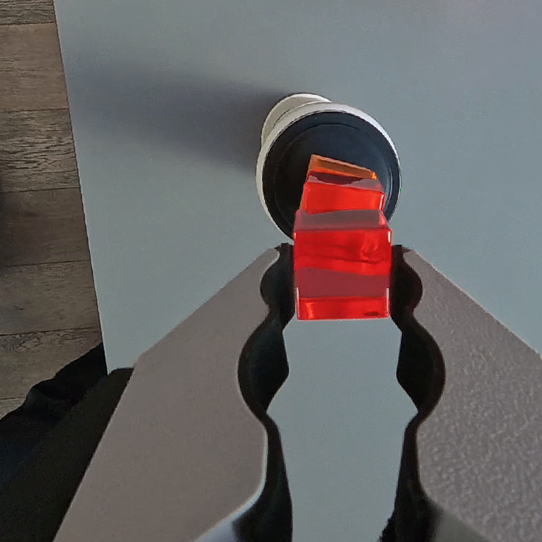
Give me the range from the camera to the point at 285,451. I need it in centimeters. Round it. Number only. 66
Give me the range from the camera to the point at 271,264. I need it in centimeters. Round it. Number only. 12
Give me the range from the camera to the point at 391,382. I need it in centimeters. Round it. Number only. 63
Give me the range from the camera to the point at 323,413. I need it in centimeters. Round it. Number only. 64
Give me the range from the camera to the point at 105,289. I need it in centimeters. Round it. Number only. 61
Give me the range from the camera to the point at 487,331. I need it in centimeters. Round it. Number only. 10
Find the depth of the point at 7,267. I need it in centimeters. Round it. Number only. 140
